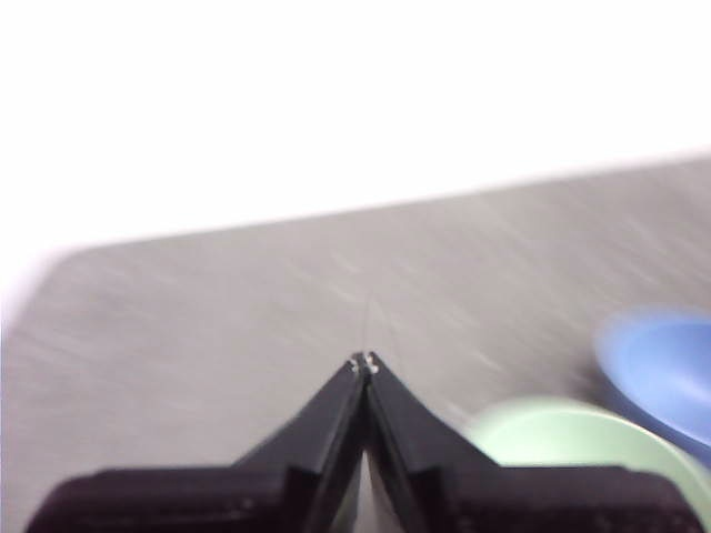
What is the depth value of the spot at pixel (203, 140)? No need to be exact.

0.77 m

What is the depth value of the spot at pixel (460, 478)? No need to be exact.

0.06 m

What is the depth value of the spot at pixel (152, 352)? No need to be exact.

0.56 m

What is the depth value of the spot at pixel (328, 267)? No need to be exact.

0.70 m

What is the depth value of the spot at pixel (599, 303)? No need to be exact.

0.57 m

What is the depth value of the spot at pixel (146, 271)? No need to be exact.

0.73 m

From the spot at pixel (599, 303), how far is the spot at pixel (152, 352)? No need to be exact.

0.50 m

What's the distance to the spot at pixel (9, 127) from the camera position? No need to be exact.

0.70 m

